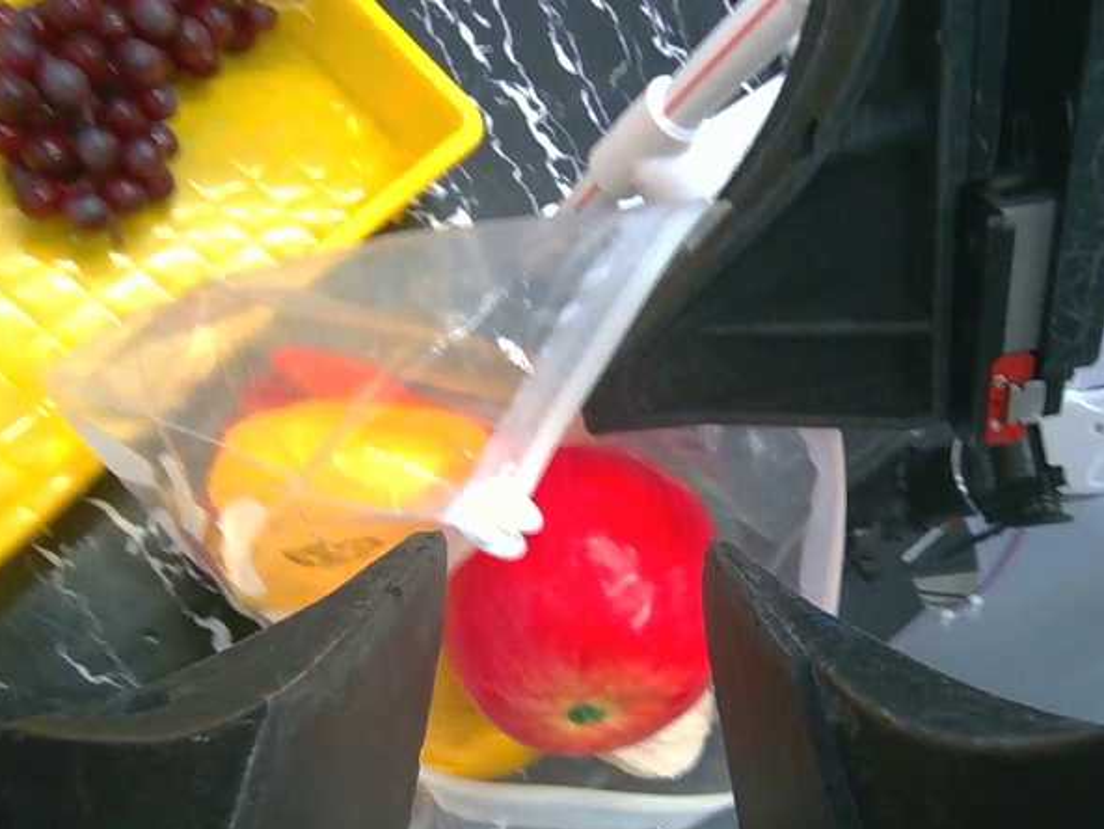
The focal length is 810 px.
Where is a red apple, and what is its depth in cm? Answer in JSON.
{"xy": [572, 623], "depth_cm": 17.5}
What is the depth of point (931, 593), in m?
0.64
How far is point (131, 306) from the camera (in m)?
0.40
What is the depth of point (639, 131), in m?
0.38
